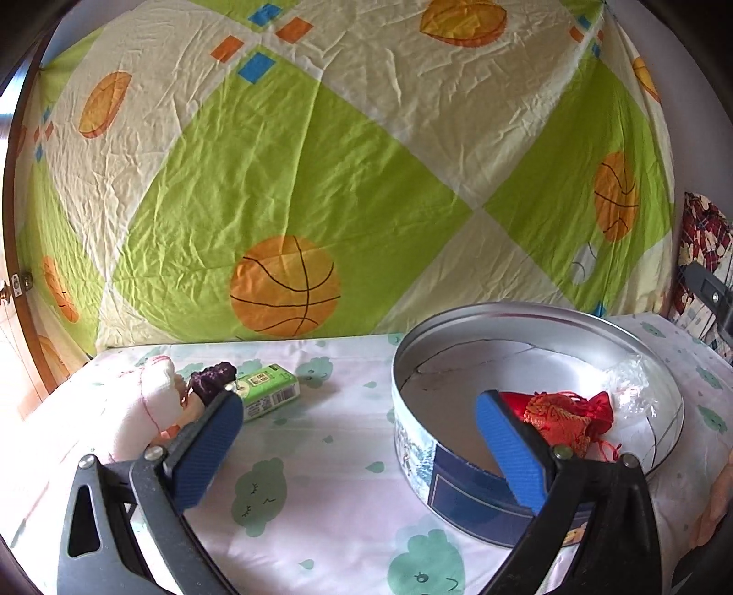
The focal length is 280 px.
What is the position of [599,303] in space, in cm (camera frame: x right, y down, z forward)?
(43.5, -1.7, 36.6)

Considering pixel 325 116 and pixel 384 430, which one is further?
pixel 325 116

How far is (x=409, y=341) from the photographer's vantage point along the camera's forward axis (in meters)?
0.26

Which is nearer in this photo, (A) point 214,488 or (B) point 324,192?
(A) point 214,488

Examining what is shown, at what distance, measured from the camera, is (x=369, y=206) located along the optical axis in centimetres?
30.1

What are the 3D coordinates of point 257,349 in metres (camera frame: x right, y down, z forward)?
(-0.146, 0.053, 0.383)

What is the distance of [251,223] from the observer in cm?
30.1

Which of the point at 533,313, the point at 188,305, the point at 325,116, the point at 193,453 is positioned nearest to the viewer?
the point at 193,453

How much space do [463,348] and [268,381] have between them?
8.69 inches

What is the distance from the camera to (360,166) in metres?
0.28

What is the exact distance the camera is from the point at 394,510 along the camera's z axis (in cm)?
15.4

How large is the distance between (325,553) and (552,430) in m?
0.17

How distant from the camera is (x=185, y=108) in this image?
0.24 meters

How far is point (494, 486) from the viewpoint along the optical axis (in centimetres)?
10.3

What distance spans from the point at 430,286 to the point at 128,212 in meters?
0.45

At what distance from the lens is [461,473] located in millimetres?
118

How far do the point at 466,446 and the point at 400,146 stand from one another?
0.30 meters
